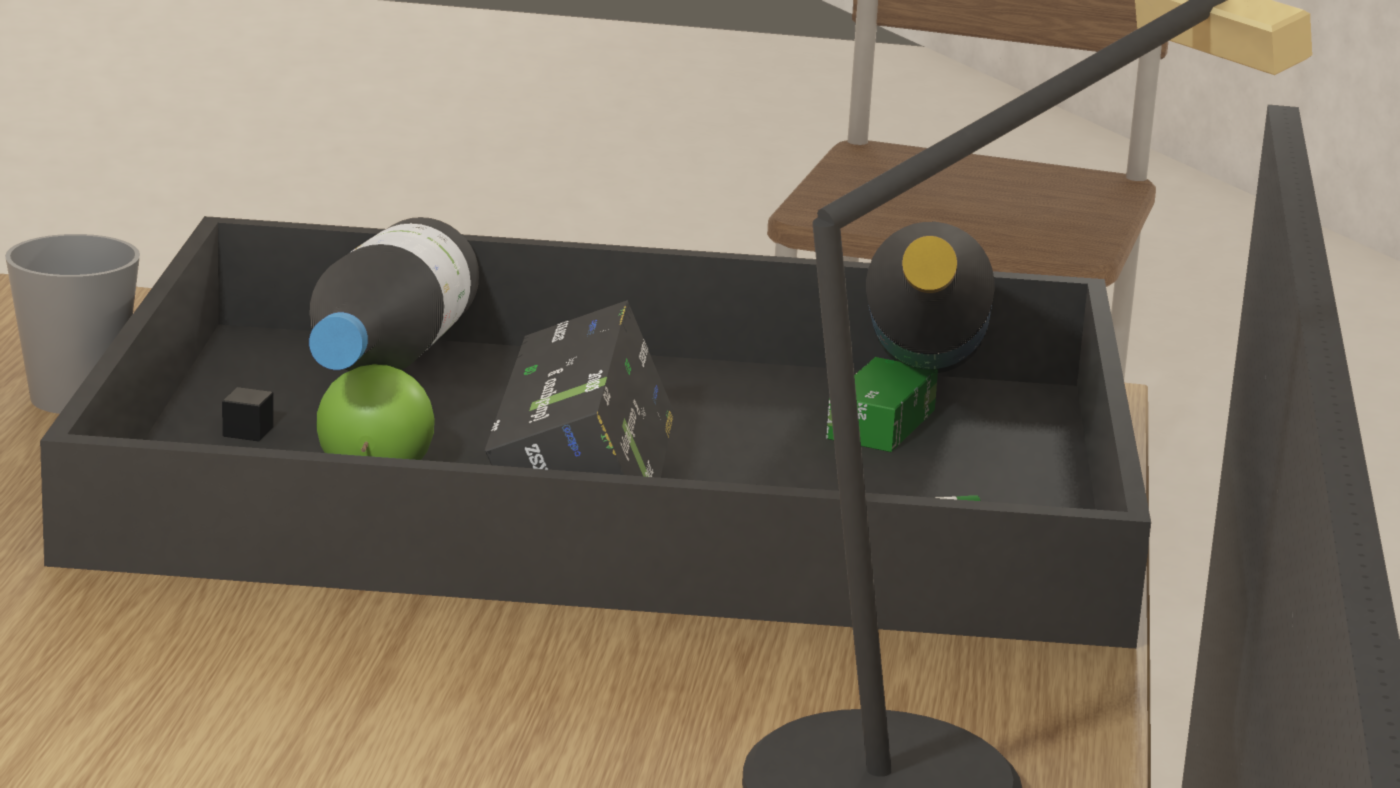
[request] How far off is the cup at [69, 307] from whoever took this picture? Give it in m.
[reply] 1.79 metres
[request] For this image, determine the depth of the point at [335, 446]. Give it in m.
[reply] 1.72 metres
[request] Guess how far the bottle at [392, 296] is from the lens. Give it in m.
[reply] 1.73 metres
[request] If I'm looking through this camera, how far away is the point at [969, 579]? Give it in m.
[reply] 1.59 metres
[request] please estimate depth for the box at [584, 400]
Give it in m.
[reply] 1.63 metres
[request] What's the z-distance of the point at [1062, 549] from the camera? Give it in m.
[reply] 1.58 metres
